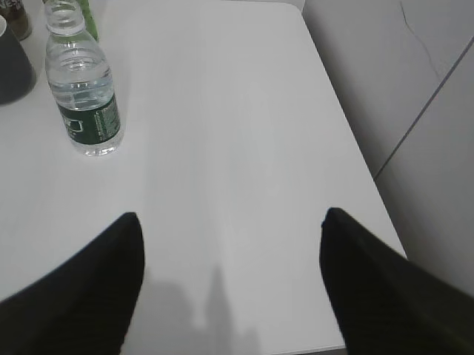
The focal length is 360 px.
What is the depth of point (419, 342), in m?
0.064
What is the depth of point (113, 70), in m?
0.508
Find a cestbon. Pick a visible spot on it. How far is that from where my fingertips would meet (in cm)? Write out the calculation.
Where the fingertips would meet: pixel (235, 240), depth ≈ 12.1 cm
Cestbon: pixel (81, 96), depth ≈ 34.6 cm
Forward = object depth - fingertip depth = 34.6 - 12.1 = 22.5 cm
Right of the fingertips ≈ -14.8 cm
Down from the fingertips ≈ -9.0 cm
Straight-line distance = √(forward² + right² + down²) = √(22.5² + (-14.8)² + (-9.0)²) = 28.4 cm
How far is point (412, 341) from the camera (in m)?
0.066
